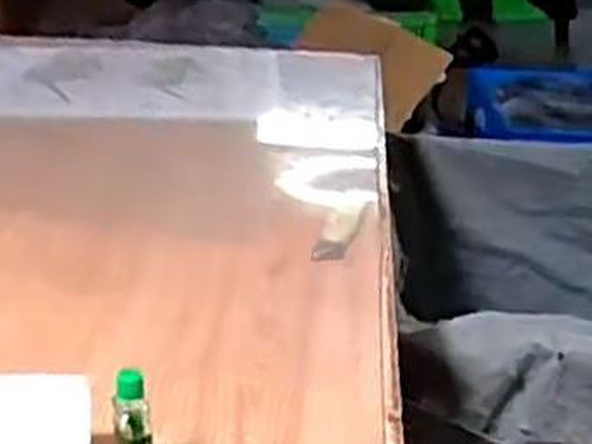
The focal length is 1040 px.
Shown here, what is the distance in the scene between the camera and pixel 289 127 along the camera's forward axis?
0.869 m

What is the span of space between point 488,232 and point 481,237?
1.0 centimetres

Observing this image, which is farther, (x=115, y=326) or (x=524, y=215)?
(x=524, y=215)

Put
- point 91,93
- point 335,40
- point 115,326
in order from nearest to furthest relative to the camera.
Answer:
point 115,326
point 91,93
point 335,40

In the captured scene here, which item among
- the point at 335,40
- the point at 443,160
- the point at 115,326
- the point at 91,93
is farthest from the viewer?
the point at 335,40

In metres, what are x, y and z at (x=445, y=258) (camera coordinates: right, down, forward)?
(0.180, 0.043, 1.237)

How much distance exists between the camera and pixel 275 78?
39.60 inches

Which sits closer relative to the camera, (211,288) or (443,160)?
(211,288)

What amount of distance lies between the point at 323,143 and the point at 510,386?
0.827 ft

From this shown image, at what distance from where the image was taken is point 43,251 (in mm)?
646

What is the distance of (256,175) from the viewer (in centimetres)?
77.0

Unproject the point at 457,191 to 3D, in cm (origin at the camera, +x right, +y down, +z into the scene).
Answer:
(19.2, -3.7, 122.6)

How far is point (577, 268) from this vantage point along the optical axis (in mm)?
1241

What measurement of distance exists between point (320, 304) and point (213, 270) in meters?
0.071

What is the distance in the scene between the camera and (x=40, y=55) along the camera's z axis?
99.4cm

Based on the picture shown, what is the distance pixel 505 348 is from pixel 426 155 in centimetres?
44.7

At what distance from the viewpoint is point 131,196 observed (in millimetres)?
714

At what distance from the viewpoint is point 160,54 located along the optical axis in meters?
1.033

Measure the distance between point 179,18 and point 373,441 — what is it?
2.281 m

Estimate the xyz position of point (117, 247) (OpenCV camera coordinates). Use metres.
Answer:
(-0.110, 0.016, 0.653)

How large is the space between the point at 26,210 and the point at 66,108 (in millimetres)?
240

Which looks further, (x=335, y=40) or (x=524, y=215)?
(x=335, y=40)

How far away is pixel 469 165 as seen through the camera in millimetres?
1221
